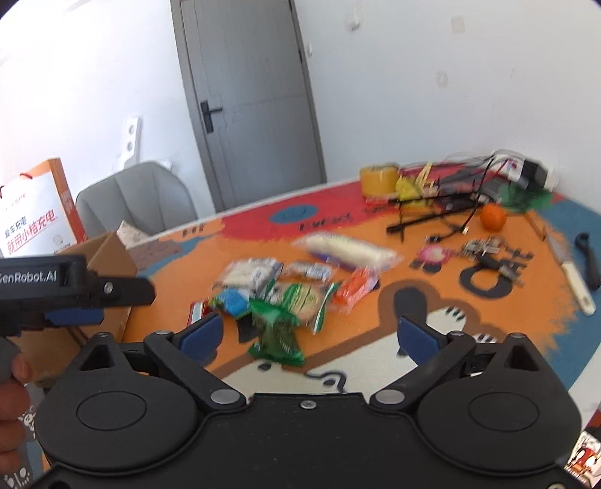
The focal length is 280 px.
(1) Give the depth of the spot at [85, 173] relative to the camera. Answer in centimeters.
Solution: 149.4 centimeters.
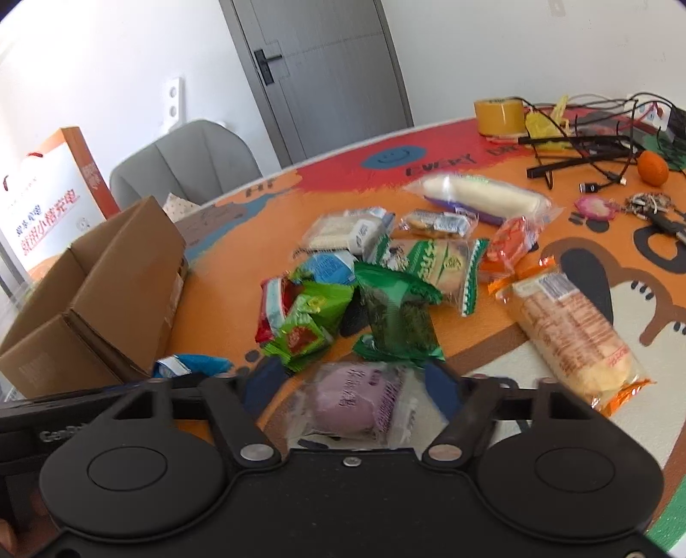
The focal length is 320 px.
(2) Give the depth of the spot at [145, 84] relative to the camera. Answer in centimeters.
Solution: 129.6 centimeters.
